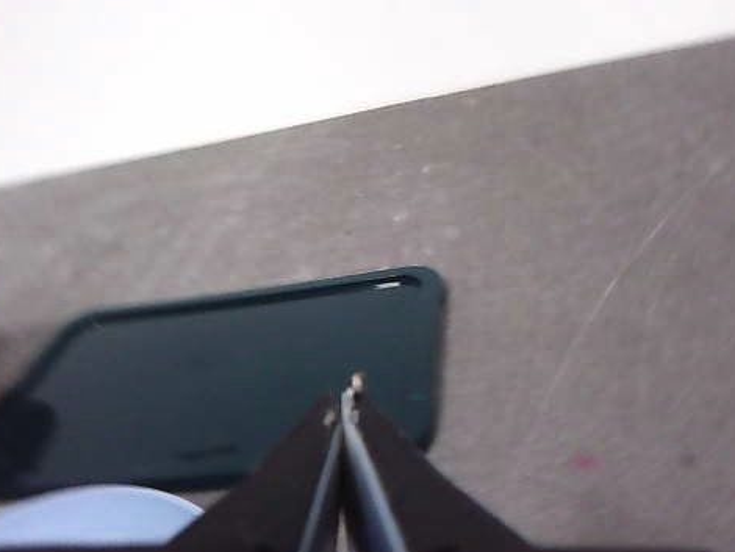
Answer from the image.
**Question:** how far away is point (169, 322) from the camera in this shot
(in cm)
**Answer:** 45.5 centimetres.

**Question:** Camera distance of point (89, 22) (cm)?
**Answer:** 74.8 centimetres.

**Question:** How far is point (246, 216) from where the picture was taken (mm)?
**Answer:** 596 millimetres.

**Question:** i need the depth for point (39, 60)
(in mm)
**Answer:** 775 millimetres.

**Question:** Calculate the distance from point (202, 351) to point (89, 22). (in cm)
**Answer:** 50.1 centimetres.

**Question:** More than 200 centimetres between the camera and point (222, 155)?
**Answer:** No.

